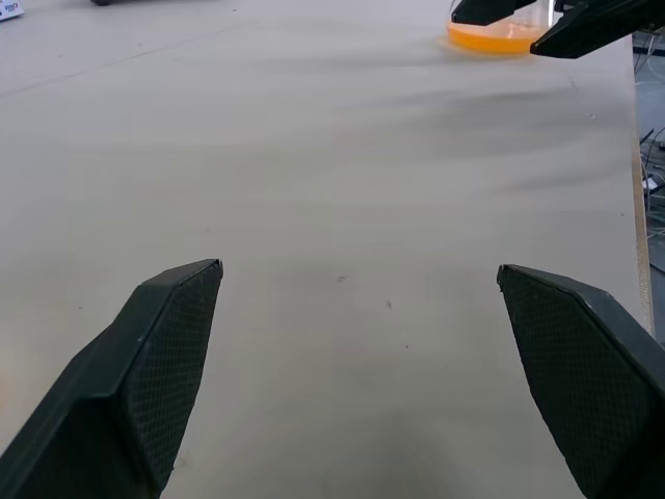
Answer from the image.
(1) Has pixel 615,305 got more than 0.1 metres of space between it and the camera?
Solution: No.
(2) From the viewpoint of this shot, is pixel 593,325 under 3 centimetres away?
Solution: No.
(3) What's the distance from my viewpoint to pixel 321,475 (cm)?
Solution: 8.7 centimetres.
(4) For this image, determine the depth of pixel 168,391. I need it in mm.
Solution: 68 millimetres.
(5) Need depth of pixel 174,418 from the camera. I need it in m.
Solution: 0.070 metres.
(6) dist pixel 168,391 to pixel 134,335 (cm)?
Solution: 1.2 centimetres.
